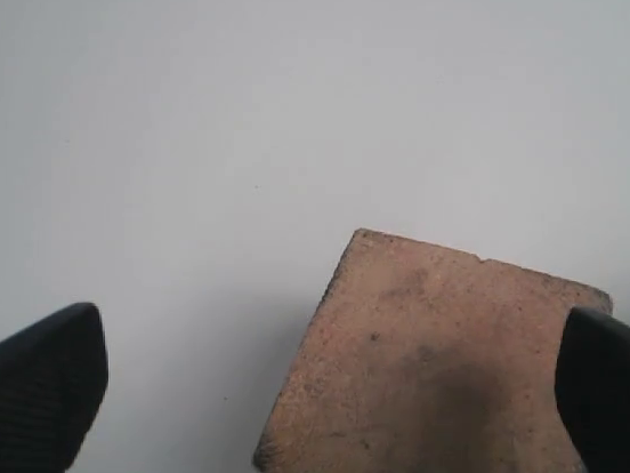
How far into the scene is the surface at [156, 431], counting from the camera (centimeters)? I'd estimate 24.0 centimeters.
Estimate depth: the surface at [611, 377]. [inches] Approximately 4.0 inches.
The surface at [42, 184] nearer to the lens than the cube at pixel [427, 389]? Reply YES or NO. NO
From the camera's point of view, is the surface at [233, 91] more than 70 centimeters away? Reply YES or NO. NO
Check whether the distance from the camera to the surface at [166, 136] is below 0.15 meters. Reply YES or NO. NO
